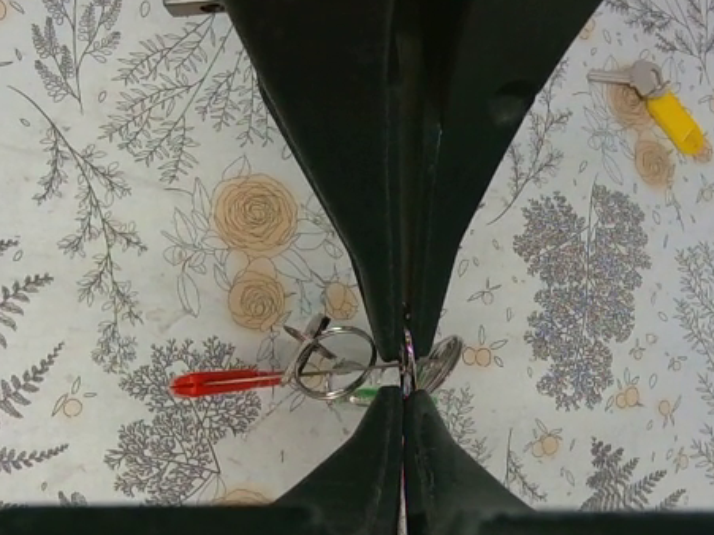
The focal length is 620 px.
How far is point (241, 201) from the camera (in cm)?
28.9
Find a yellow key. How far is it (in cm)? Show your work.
Position in the image: (672, 116)
Endpoints: (655, 96), (699, 151)
Size in the image = sqrt((699 - 655)**2 + (151 - 96)**2) = 70 px
Physical size ~ 4.5 cm
Distance from the camera = focal length * physical size / size in the image = 620 * 4.5 / 70 = 39.9 cm
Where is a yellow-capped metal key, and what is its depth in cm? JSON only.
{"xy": [643, 76], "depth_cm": 36.9}
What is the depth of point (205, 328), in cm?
27.9
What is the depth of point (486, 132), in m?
0.103
